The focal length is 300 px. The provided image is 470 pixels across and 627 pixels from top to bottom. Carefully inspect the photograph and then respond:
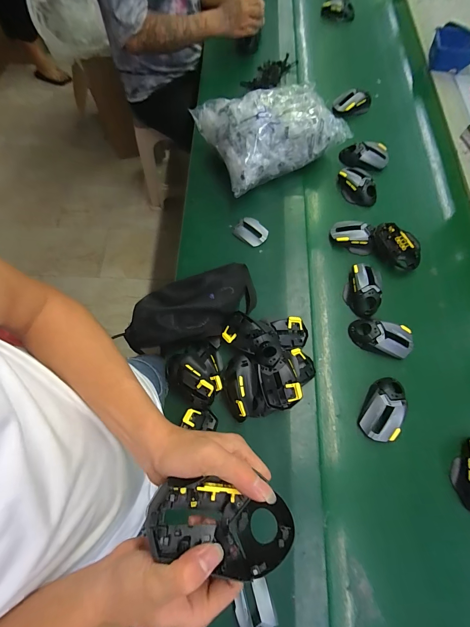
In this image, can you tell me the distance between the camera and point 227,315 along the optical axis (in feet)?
1.937

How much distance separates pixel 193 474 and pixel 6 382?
0.176m

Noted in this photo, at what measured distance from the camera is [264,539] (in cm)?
25.7

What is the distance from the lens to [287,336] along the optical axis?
1.896ft

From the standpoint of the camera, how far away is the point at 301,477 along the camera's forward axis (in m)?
0.512

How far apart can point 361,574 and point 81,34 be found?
1.780 m

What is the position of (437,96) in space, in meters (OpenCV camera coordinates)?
(0.575, -0.614, 0.842)

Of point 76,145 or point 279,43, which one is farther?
point 76,145

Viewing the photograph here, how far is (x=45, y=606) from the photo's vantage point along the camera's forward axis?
0.816 ft

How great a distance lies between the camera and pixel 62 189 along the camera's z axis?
65.65 inches

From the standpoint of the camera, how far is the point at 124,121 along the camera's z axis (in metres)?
1.559

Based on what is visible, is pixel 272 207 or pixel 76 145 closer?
pixel 272 207

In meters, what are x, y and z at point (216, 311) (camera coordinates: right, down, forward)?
(-0.036, -0.003, 0.580)

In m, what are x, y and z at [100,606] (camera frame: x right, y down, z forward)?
(-0.108, 0.234, 0.237)

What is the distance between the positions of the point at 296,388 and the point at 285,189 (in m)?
0.506

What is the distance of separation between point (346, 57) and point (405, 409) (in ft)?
5.521

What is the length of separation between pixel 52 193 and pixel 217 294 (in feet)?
5.112

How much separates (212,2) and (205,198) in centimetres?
75.5

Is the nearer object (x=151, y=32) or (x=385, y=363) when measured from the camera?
(x=385, y=363)

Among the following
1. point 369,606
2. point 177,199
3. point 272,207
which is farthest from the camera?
point 177,199

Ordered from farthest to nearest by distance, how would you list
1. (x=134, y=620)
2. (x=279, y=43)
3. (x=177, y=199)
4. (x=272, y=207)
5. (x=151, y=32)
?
(x=177, y=199), (x=279, y=43), (x=151, y=32), (x=272, y=207), (x=134, y=620)

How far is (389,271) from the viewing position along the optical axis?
66.2cm

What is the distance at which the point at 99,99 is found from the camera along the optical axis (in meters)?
1.505
